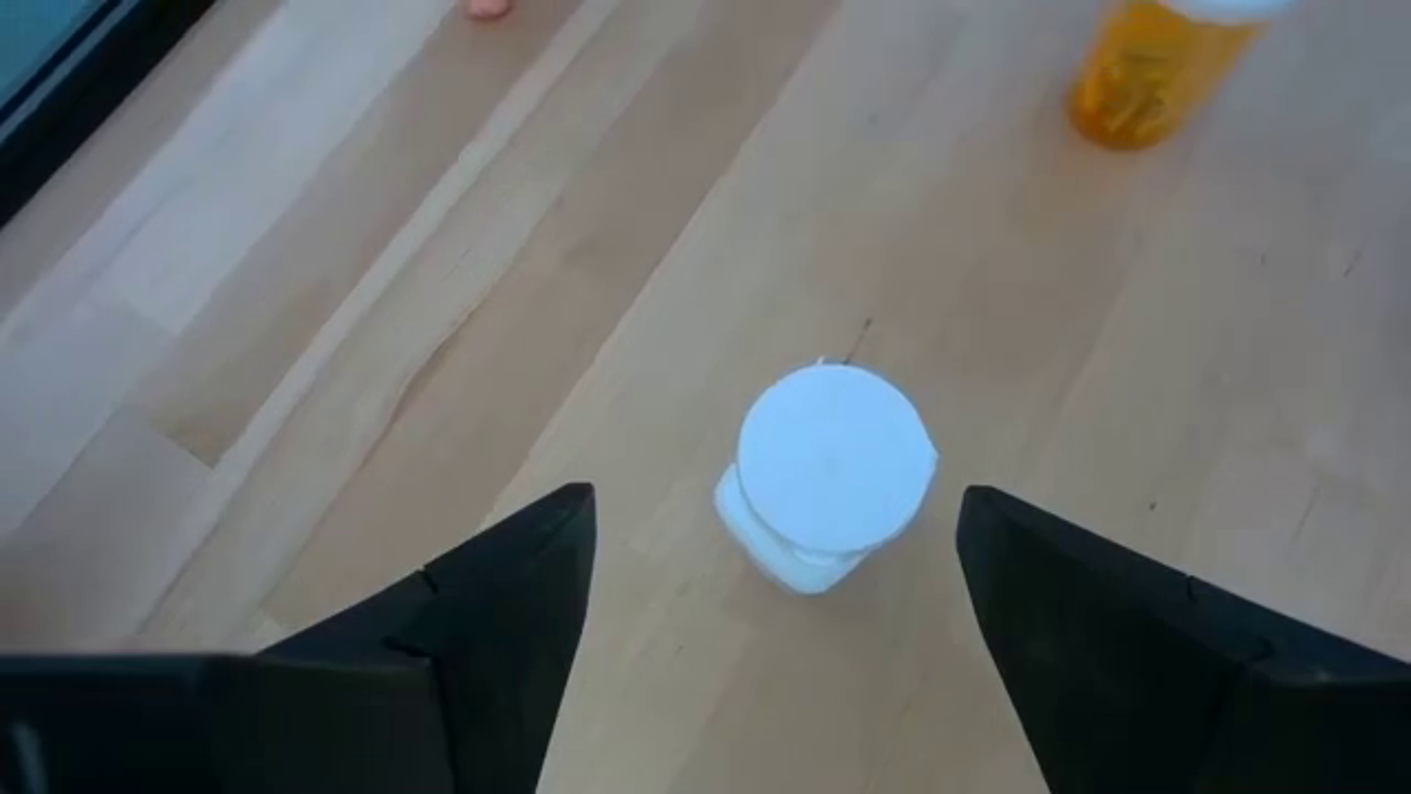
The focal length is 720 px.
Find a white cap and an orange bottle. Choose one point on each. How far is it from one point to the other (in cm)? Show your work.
White cap: at (841, 459), depth ≈ 14.5 cm
Orange bottle: at (1169, 45), depth ≈ 20.7 cm
Difference in the image plane ≈ 15.9 cm
Depth difference = 20.7 − 14.5 = 6.2 cm
Total distance = √(difference in the image plane² + depth difference²) = √(15.9² + 6.2²) = 17.1 cm
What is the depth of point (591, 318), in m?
0.250
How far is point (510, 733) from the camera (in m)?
0.077
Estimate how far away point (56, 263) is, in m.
0.277
